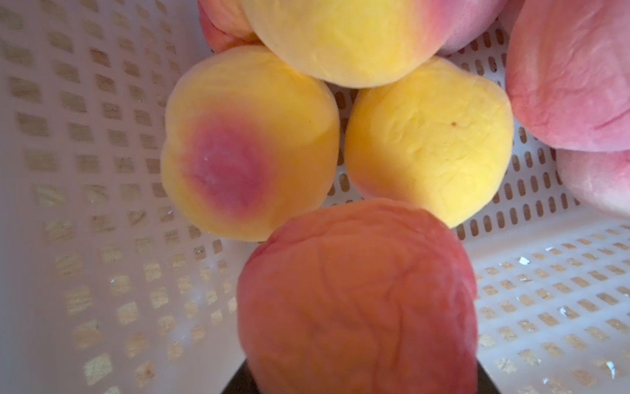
**ok so the surface at (275, 135) and the red-orange peach at (358, 324), which one is further away from the camera in this shot**
That's the surface at (275, 135).

**ok so the surface at (620, 209) and the surface at (609, 321), which one is further away from the camera in this shot**
That's the surface at (620, 209).

**ok so the surface at (10, 133) and the surface at (107, 94), which one is further away from the camera in this shot**
That's the surface at (107, 94).

